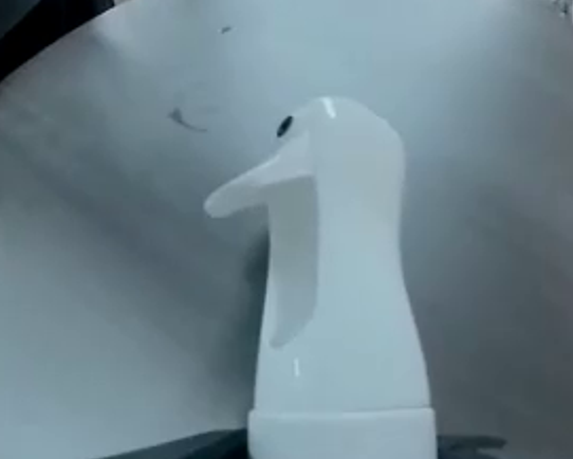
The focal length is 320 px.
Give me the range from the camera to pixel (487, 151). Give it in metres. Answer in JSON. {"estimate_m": 0.201}
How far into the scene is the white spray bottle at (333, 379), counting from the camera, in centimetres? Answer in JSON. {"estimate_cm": 7.5}
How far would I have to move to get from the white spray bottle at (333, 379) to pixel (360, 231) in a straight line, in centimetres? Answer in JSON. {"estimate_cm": 4.5}
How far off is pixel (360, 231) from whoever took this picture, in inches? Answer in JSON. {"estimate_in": 3.8}
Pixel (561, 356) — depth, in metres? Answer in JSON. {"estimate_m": 0.124}
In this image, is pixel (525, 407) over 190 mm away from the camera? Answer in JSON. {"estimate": false}
